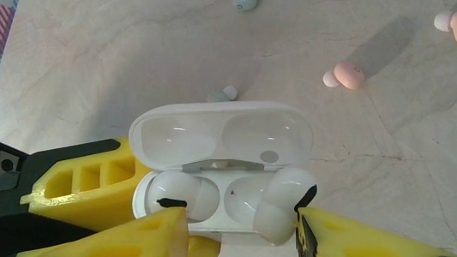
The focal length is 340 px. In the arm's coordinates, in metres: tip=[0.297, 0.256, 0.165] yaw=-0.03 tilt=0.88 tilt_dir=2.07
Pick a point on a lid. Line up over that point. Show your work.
Lid: at (221, 134)
Where the gripper would land: (253, 223)
Gap right in the picture ≈ -0.008 m
Gap up in the picture ≈ 0.027 m
Picture right, in the arm's axes = (cos(yaw), sin(yaw)) = (cos(-0.03), sin(-0.03)) = (1.000, -0.030)
Picture up, in the arm's axes = (-sin(yaw), cos(yaw)) = (0.030, 1.000)
Move = gap right · picture right + gap up · picture up = -0.008 · (1.000, -0.030) + 0.027 · (0.030, 1.000) = (-0.007, 0.027) m
Goal = tip + move = (0.297, 0.256) + (-0.007, 0.027) = (0.290, 0.283) m
Distance to move = √((-0.007)² + 0.027²) = 0.028 m
Lined up before the move (within 0.02 m)? 0.028 ≥ 0.02, so no
